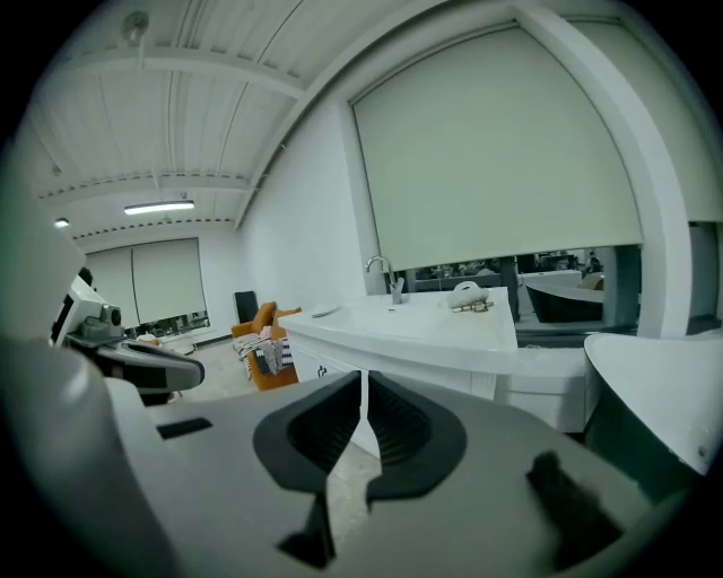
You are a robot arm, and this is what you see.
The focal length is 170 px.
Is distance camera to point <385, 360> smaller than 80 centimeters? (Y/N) Y.
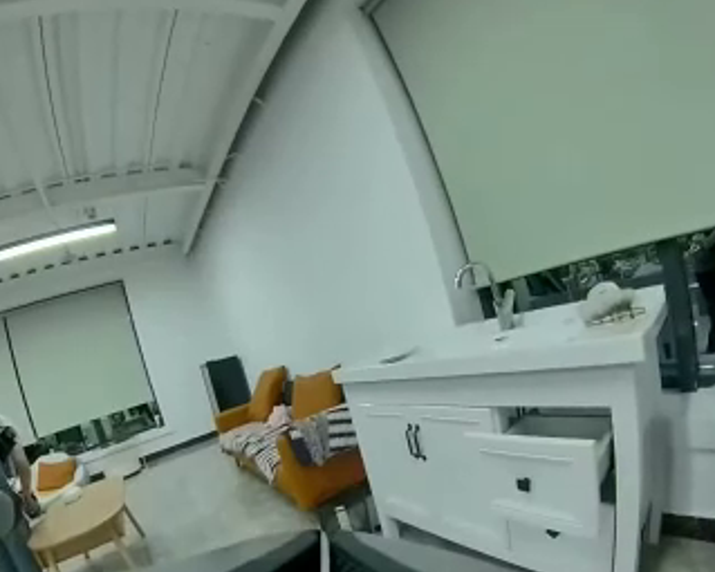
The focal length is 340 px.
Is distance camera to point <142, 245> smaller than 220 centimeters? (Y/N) N.
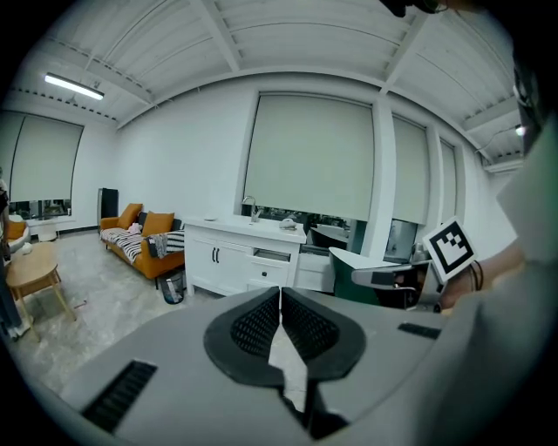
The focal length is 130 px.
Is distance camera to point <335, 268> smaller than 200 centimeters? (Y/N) Y.
